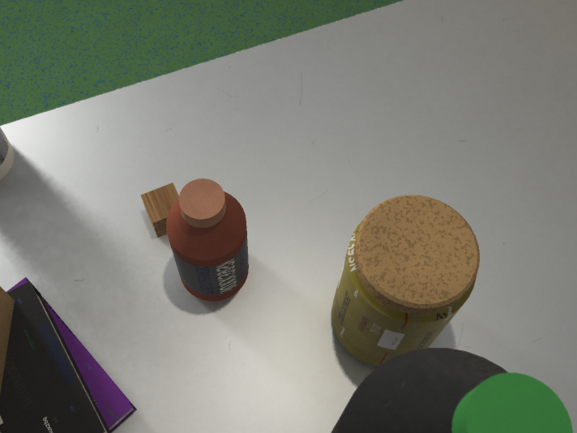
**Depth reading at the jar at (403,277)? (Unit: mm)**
397

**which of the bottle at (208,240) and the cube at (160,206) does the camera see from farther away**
cube

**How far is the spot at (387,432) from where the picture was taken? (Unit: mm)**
237

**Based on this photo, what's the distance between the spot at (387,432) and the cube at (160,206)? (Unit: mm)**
338

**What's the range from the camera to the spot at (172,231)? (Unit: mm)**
456

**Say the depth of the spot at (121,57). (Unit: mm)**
1646

